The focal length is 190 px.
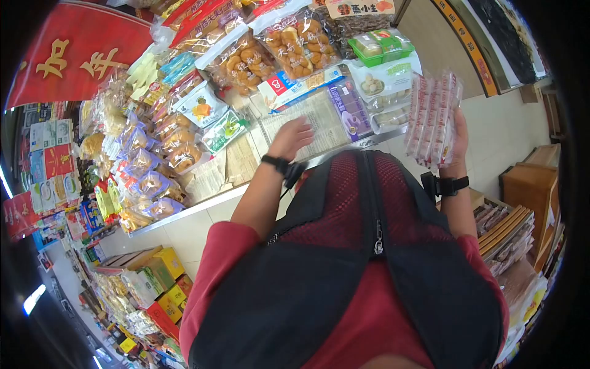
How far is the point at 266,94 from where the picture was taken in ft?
1.661

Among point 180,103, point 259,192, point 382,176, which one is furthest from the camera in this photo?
point 180,103

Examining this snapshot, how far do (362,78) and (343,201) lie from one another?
1.093 feet

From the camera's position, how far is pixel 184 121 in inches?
22.60

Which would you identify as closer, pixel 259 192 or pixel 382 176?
pixel 382 176

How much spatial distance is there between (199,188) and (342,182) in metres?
0.599

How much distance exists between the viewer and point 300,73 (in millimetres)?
427

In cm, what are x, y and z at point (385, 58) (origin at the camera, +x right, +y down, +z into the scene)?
(24.1, -29.4, 33.3)

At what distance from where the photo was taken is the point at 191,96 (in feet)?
1.624

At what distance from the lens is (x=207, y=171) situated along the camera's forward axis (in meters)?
0.671

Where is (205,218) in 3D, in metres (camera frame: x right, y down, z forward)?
(-0.701, 0.331, 1.569)

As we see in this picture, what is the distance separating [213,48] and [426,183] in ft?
2.092

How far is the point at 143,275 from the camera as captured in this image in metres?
1.271

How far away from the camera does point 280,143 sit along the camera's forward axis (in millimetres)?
425

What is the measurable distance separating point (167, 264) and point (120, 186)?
1261mm

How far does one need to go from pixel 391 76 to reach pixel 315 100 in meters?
0.241

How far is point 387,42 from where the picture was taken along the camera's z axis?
303mm

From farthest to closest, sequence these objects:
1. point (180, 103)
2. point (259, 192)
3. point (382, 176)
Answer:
1. point (180, 103)
2. point (259, 192)
3. point (382, 176)

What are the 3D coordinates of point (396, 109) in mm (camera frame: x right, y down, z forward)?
(297, -188, 409)

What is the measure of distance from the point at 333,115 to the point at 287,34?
0.269 m

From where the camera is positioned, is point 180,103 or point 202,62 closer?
point 202,62

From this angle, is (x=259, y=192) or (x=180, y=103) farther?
(x=180, y=103)

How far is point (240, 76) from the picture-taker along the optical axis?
0.473 meters
